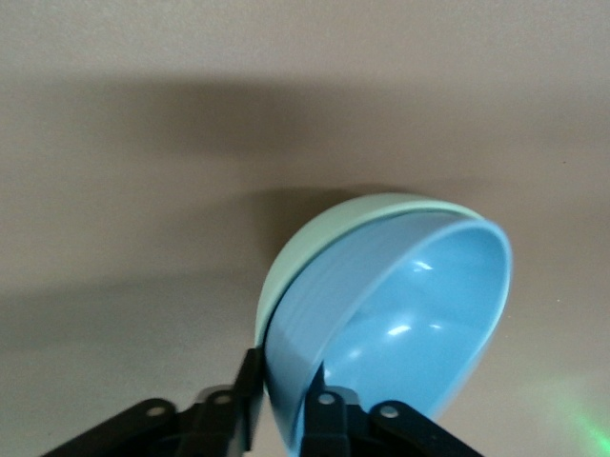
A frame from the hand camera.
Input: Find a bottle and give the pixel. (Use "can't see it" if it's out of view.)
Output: can't see it
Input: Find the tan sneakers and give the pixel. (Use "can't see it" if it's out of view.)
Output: can't see it
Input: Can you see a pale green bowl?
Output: Yes
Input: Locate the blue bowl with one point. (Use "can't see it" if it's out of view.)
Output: (419, 323)
